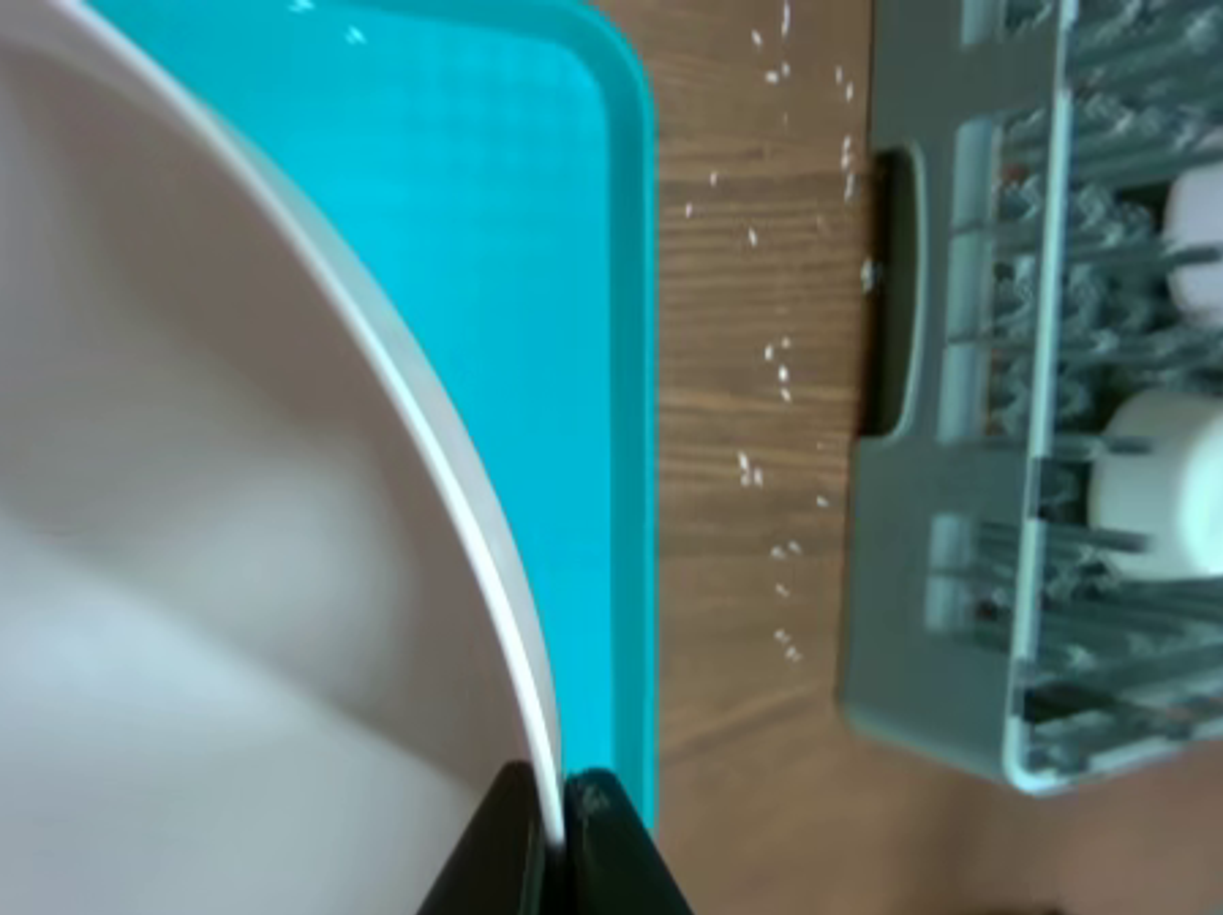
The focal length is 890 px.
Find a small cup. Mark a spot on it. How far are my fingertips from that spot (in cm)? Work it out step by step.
Where the fingertips would meet: pixel (548, 805), depth ≈ 9.5 cm
Small cup: pixel (1194, 494), depth ≈ 47.7 cm
Forward = object depth − fingertip depth = 47.7 − 9.5 = 38.2 cm
Right of the fingertips ≈ 34.8 cm
Down from the fingertips ≈ -3.3 cm
Straight-line distance = √(forward² + right² + down²) = √(38.2² + 34.8² + (-3.3)²) = 51.8 cm
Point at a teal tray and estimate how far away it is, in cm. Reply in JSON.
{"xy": [450, 113], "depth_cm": 36.0}
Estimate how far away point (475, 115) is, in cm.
36.4
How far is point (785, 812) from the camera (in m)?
0.494
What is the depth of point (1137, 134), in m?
0.470
